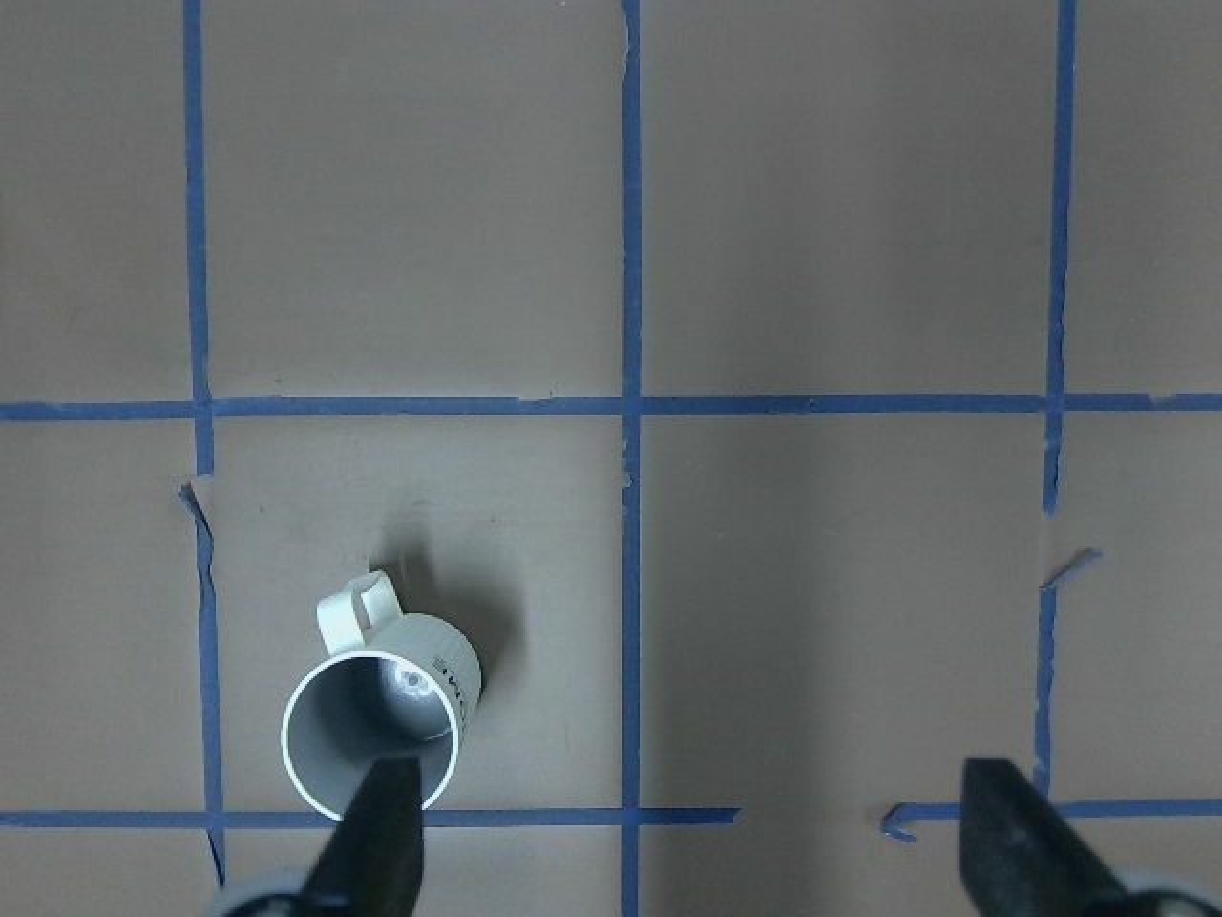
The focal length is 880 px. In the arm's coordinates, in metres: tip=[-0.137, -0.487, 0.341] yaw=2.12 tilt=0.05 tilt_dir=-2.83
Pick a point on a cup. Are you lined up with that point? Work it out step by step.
Cup: pixel (396, 688)
Going straight down, the gripper lands at: (631, 528)
Gap right in the image: about -0.135 m
Gap up in the image: about -0.091 m
Image right, in the arm's axes = (cos(yaw), sin(yaw)) = (cos(2.12), sin(2.12)) = (-0.522, 0.853)
Image up, in the arm's axes = (-sin(yaw), cos(yaw)) = (-0.853, -0.522)
Move = gap right * image right + gap up * image up = -0.135 * (-0.522, 0.853) + (-0.091) * (-0.853, -0.522) = (0.148, -0.068) m
New position = tip + move = (-0.137, -0.487) + (0.148, -0.068) = (0.011, -0.555) m
Distance to move = sqrt(0.148^2 + (-0.068)^2) = 0.163 m
Lined up (within 0.02 m)? 0.163 >= 0.02, so no
